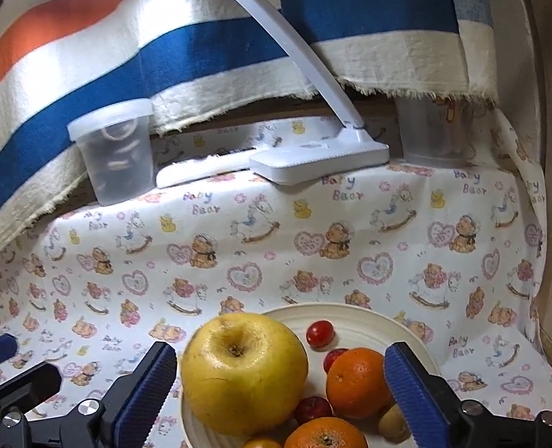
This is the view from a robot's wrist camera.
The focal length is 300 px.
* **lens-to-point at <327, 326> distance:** 10.1 in.
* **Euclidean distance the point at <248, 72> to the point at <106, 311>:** 13.5 in.
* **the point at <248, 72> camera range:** 12.9 in.
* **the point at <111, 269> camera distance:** 12.5 in.
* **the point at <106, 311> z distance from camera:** 13.1 in.
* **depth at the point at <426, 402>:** 2.7 in.
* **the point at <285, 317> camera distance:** 11.2 in.
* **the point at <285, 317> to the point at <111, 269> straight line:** 8.3 in.
